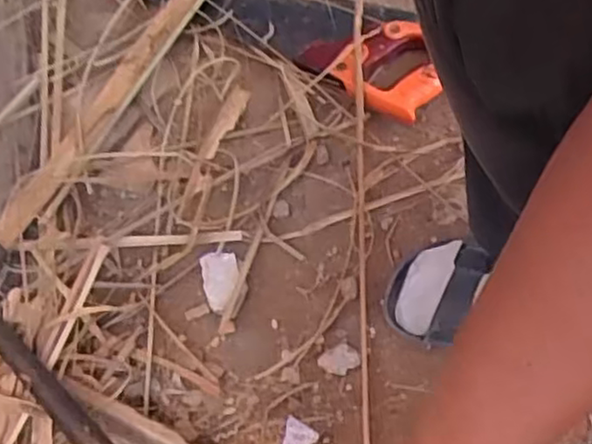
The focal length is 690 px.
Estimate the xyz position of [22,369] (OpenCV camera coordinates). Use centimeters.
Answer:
(-21.6, 11.7, 57.7)

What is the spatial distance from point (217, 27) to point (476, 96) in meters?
0.505

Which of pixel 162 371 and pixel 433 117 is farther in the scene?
pixel 433 117

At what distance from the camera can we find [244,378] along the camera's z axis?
0.651 meters

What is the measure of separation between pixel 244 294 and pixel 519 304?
41.9 centimetres

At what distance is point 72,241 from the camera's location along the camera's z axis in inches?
26.43

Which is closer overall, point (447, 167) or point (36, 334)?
point (36, 334)

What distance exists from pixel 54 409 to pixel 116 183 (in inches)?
9.48

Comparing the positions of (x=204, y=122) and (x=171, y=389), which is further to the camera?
(x=204, y=122)

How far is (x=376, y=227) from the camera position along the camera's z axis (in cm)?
69.1

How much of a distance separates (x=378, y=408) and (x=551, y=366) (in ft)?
1.211

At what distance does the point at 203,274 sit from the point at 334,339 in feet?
0.461

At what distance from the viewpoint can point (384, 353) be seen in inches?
25.46

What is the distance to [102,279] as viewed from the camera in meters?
0.672

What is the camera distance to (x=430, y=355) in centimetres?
64.2

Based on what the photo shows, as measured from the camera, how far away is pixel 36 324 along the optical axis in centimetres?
64.0

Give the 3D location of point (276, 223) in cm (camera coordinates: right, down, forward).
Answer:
(-1.9, 0.1, 69.9)

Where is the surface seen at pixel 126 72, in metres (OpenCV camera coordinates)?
(-0.179, -0.158, 0.753)

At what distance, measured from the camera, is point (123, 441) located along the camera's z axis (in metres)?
0.613

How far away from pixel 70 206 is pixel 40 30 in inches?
10.50

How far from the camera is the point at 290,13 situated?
0.789 m
